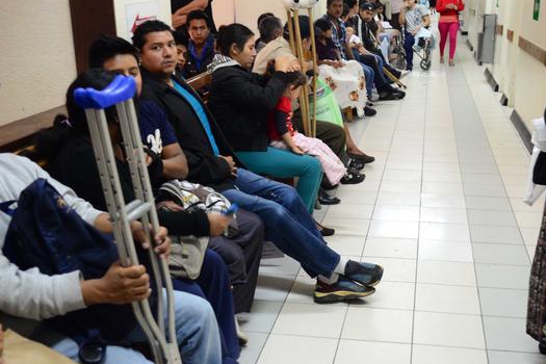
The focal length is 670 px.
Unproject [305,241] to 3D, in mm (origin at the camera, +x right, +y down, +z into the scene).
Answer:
(162, 300, 3330)

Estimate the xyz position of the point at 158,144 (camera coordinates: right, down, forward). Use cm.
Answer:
(-48, -16, 286)

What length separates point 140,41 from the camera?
3151 millimetres

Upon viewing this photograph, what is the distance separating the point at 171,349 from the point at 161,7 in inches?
109

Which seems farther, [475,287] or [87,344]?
[475,287]

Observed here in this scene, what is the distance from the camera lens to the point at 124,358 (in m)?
1.94

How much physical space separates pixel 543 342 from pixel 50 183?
1.97 meters

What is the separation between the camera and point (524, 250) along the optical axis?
3989 millimetres

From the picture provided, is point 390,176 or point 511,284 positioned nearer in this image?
point 511,284

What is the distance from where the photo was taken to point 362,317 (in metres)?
3.25

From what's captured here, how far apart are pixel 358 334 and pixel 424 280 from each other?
0.71m

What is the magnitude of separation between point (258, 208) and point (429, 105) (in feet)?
19.9

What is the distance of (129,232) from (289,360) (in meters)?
1.35

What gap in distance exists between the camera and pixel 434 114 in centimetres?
820

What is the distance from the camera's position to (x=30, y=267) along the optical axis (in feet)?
6.18

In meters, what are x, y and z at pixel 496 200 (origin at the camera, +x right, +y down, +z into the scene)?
(1.68, 0.14, 4.95)

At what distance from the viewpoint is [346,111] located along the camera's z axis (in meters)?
7.70

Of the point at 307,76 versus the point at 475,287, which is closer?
the point at 475,287

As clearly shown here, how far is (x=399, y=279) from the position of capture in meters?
3.65

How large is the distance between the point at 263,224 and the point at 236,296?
0.39 meters

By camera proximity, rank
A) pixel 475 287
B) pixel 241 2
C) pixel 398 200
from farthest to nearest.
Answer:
pixel 241 2 > pixel 398 200 > pixel 475 287

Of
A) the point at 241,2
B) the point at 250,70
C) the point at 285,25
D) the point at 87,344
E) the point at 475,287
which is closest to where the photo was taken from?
the point at 87,344

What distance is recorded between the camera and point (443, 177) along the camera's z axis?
18.2ft
